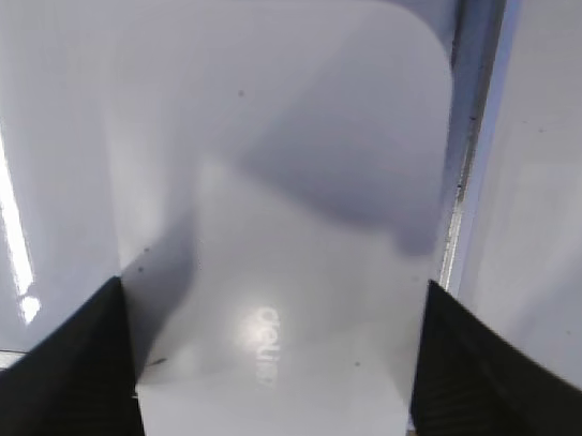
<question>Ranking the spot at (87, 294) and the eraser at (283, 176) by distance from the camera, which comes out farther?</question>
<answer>the spot at (87, 294)</answer>
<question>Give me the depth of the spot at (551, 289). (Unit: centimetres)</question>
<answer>22.7 cm</answer>
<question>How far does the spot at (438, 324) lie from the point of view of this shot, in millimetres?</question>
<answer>96 mm</answer>
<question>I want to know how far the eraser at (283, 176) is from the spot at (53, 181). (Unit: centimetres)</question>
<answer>14.8 cm</answer>
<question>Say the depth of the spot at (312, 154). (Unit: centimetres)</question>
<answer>9.2 cm</answer>
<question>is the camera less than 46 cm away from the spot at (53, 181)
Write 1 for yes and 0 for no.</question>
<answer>1</answer>
